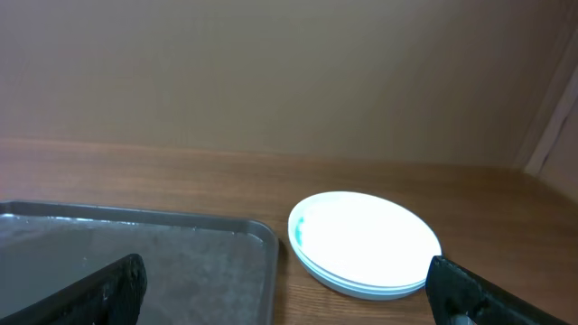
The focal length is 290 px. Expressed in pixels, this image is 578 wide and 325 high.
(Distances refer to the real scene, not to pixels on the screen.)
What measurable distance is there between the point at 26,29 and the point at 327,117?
1.866ft

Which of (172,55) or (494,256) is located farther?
(172,55)

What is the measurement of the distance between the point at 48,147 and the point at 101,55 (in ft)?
0.74

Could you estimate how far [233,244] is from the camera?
36.8cm

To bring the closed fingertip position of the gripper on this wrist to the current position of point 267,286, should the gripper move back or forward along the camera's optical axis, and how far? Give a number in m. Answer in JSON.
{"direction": "forward", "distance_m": 0.208}

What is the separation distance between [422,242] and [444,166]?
325 millimetres

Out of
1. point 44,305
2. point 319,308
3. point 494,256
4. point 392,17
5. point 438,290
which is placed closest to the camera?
point 44,305

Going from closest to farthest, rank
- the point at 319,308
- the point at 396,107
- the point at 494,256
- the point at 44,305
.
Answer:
the point at 44,305 → the point at 319,308 → the point at 494,256 → the point at 396,107

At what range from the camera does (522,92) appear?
22.32 inches

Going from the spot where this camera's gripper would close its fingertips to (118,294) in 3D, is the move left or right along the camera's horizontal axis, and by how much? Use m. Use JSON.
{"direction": "left", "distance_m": 0.046}

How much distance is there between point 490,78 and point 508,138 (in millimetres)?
144

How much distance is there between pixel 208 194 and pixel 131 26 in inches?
13.00

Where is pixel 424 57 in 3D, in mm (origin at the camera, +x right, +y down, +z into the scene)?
(254, -192, 537)

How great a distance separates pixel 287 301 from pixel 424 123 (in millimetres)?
464

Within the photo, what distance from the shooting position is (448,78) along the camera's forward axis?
55.4 centimetres

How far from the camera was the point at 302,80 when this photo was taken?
0.56 metres

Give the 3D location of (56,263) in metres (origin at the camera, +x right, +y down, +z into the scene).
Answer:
(-0.255, 0.113, 0.321)

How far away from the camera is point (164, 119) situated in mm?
594

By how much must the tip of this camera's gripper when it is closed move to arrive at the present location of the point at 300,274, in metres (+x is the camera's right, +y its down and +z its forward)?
(0.016, 0.095, 0.238)

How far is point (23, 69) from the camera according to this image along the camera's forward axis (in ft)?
1.80

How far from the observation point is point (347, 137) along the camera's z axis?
1.999ft

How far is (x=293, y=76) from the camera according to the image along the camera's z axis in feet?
1.81

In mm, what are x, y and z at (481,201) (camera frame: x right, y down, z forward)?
(342, 71, 509)

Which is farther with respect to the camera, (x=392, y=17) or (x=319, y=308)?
(x=392, y=17)

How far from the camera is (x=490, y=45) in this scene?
52.9 centimetres

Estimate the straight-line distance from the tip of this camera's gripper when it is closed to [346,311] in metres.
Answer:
0.24

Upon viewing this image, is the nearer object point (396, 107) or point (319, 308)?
point (319, 308)
